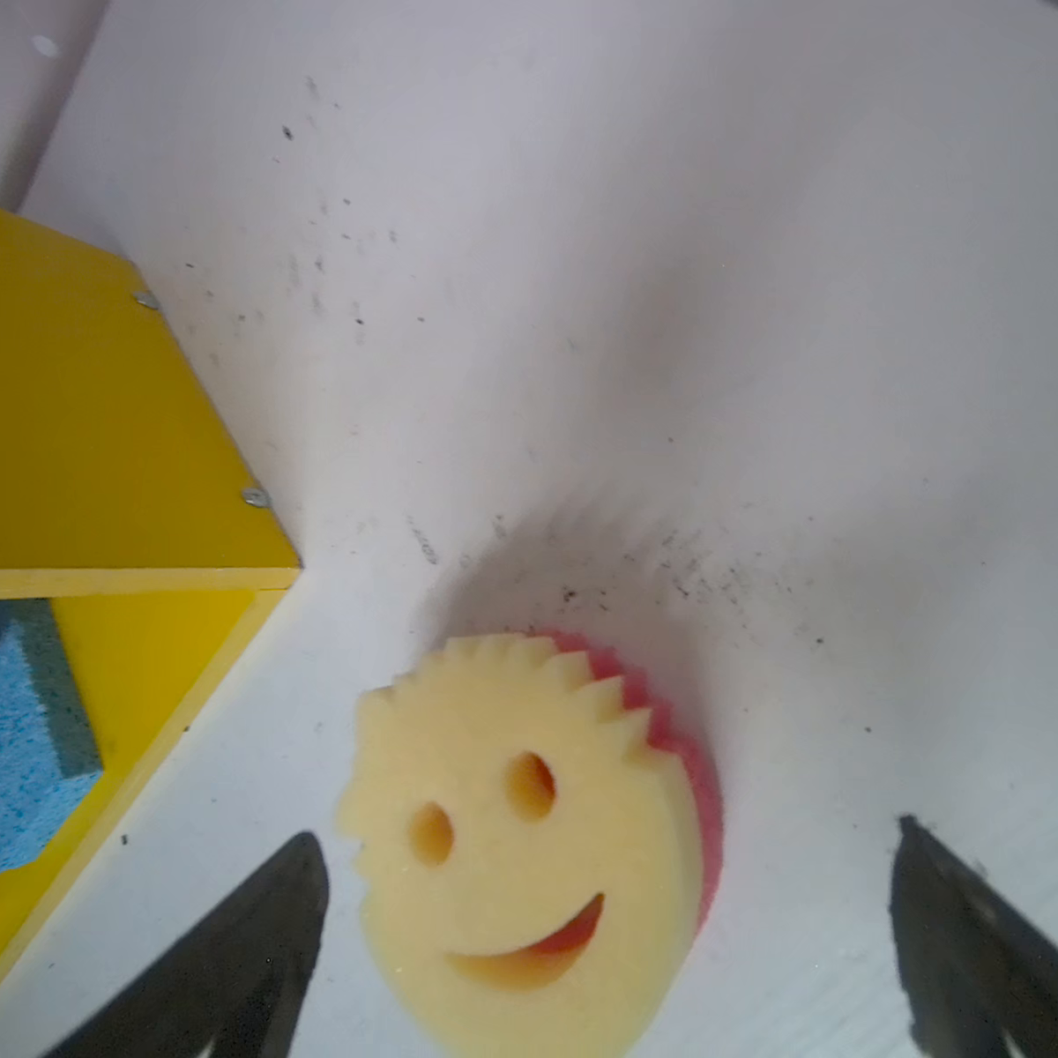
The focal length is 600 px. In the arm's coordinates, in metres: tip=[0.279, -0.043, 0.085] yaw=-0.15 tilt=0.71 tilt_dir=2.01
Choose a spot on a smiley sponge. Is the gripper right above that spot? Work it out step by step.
Smiley sponge: pixel (527, 809)
Going straight down, the gripper lands at: (729, 750)
Gap right in the picture ≈ -0.043 m
Gap up in the picture ≈ -0.011 m
Picture right, in the arm's axes = (cos(yaw), sin(yaw)) = (cos(-0.15), sin(-0.15)) = (0.989, -0.149)
Picture up, in the arm's axes = (-sin(yaw), cos(yaw)) = (0.149, 0.989)
Move = gap right × picture right + gap up × picture up = -0.043 × (0.989, -0.149) + (-0.011) × (0.149, 0.989) = (-0.044, -0.004) m
Goal = tip + move = (0.279, -0.043) + (-0.044, -0.004) = (0.235, -0.047) m
Length of the move = √((-0.044)² + (-0.004)²) = 0.044 m
Lined up (within 0.02 m)? 0.044 ≥ 0.02, so no
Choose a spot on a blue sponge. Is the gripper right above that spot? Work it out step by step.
Blue sponge: pixel (16, 707)
Going straight down, the gripper lands at: (729, 750)
Gap right in the picture ≈ -0.325 m
Gap up in the picture ≈ -0.013 m (as if seen from straight overhead; perspective puts the point's pixel above the landing spot)
Picture right, in the arm's axes = (cos(yaw), sin(yaw)) = (cos(-0.15), sin(-0.15)) = (0.989, -0.149)
Picture up, in the arm's axes = (-sin(yaw), cos(yaw)) = (0.149, 0.989)
Move = gap right × picture right + gap up × picture up = -0.325 × (0.989, -0.149) + (-0.013) × (0.149, 0.989) = (-0.323, 0.036) m
Goal = tip + move = (0.279, -0.043) + (-0.323, 0.036) = (-0.044, -0.007) m
Length of the move = √((-0.323)² + 0.036²) = 0.325 m
Lined up (within 0.02 m)? 0.325 ≥ 0.02, so no
